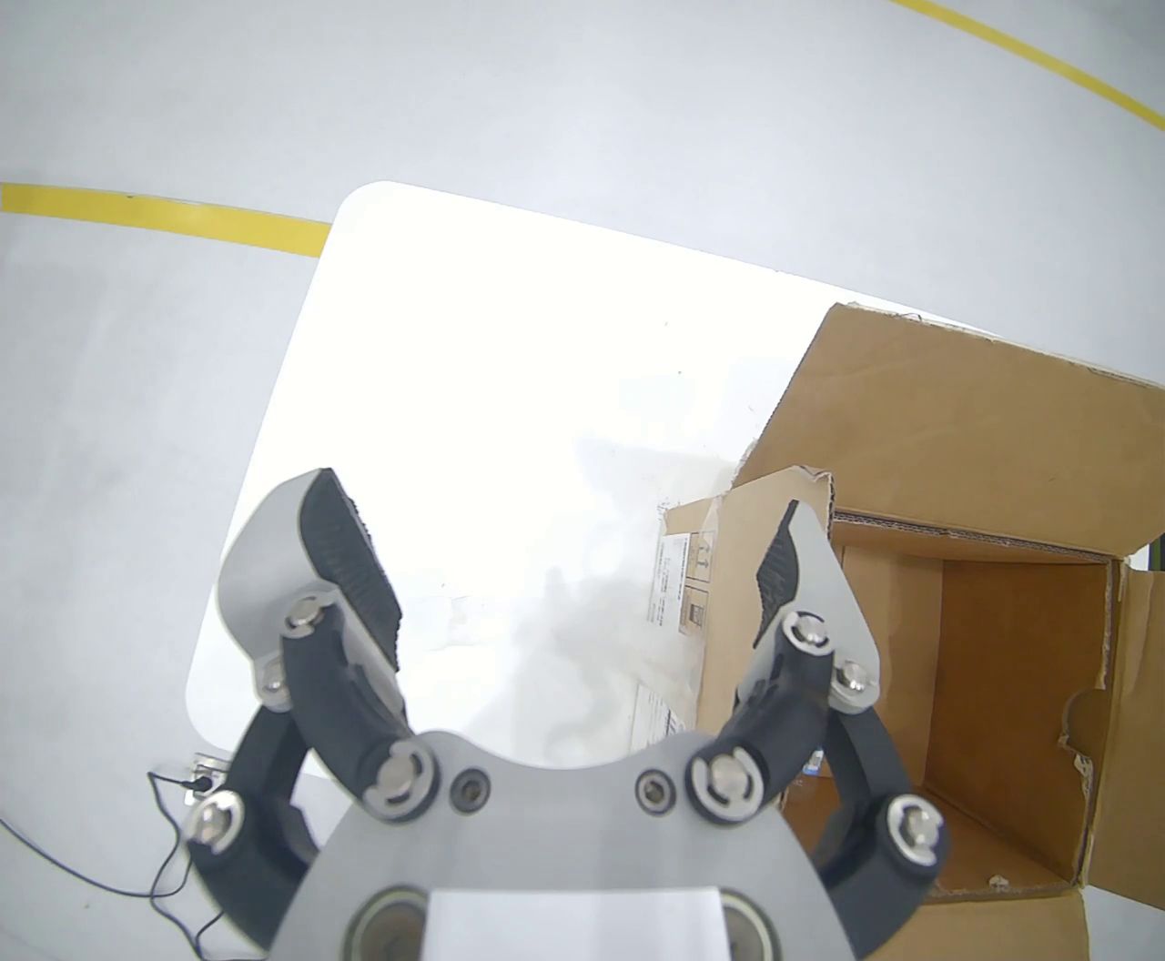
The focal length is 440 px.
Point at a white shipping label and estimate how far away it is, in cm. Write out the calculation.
Location: (665, 605)
Opposite edges: (663, 626), (674, 534)
Apparent size = sqrt((674 - 663)**2 + (626 - 534)**2) = 93 px
Actual size ~ 8.3 cm
Distance from the camera = focal length * actual size / apparent size = 440 * 8.3 / 93 = 39.3 cm
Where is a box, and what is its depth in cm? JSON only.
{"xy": [988, 491], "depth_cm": 24.0}
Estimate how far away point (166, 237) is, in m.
1.06
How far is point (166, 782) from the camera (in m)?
0.88
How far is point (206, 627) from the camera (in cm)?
39.3
